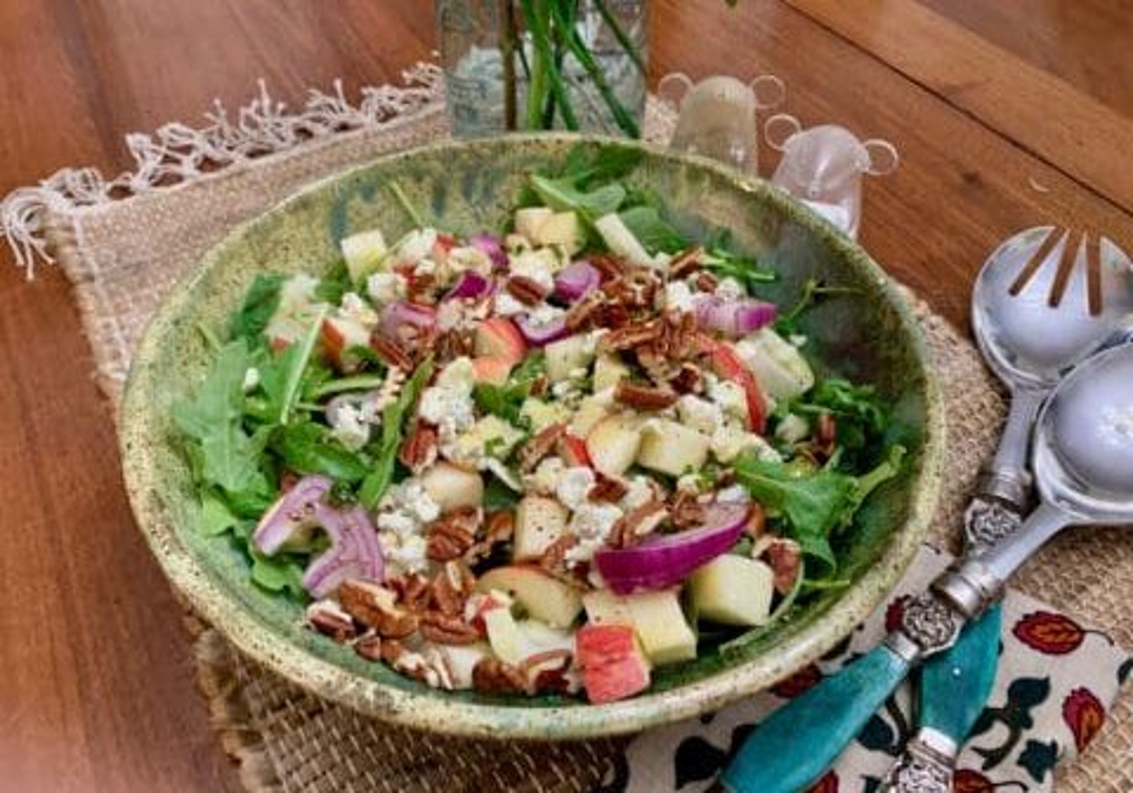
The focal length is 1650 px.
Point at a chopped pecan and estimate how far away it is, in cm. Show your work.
Position in the image: (376, 610)
Edge pixels: (341, 586), (411, 631)
Apparent size = sqrt((411 - 341)^2 + (631 - 586)^2) = 83 px
Real size ≈ 3.0 cm
Distance from the camera = focal length * real size / apparent size = 1650 * 3.0 / 83 = 59.6 cm
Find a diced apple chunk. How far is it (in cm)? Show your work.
Position in the image: (647, 621)
Edge pixels: (588, 593), (695, 645)
Apparent size = sqrt((695 - 588)^2 + (645 - 593)^2) = 119 px
Real size ≈ 4.1 cm
Distance from the camera = focal length * real size / apparent size = 1650 * 4.1 / 119 = 56.8 cm
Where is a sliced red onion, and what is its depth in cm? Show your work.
Position in the image: (673, 551)
Edge pixels: (603, 579), (747, 520)
Apparent size = sqrt((747 - 603)^2 + (579 - 520)^2) = 156 px
Real size ≈ 5.4 cm
Distance from the camera = focal length * real size / apparent size = 1650 * 5.4 / 156 = 57.1 cm
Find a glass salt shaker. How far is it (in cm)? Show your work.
Position in the image: (827, 166)
Edge pixels: (765, 133), (860, 187)
Apparent size = sqrt((860 - 765)^2 + (187 - 133)^2) = 109 px
Real size ≈ 5.5 cm
Distance from the camera = focal length * real size / apparent size = 1650 * 5.5 / 109 = 83.3 cm
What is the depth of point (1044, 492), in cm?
68.6
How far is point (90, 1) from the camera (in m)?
1.05
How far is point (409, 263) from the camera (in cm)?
71.0
